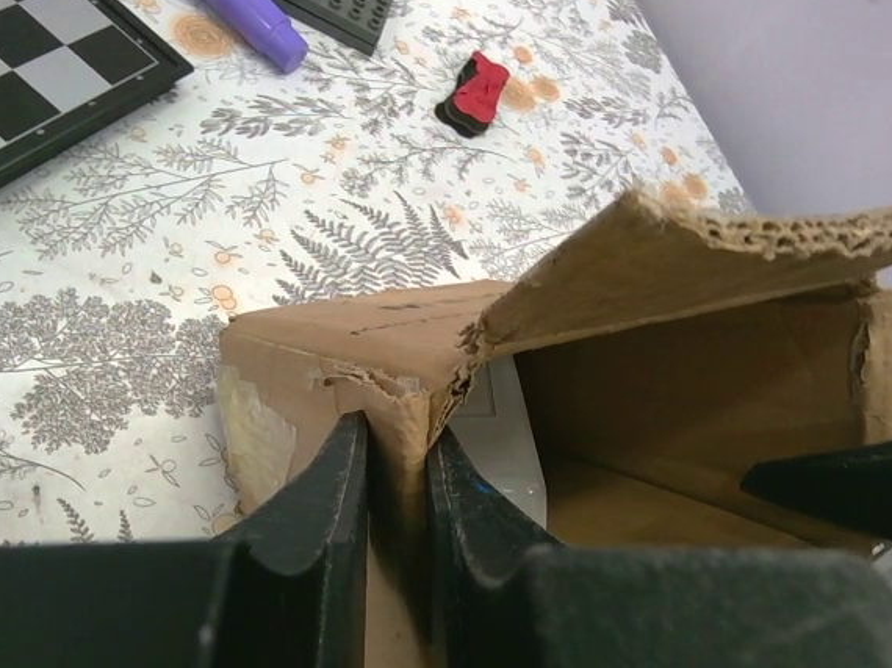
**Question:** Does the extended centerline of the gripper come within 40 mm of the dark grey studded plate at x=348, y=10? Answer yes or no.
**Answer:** no

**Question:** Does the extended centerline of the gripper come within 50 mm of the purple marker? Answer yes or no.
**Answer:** no

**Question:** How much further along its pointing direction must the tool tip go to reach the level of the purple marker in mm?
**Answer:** 356 mm

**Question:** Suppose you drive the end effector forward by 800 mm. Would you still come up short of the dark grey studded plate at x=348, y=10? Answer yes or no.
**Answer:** no

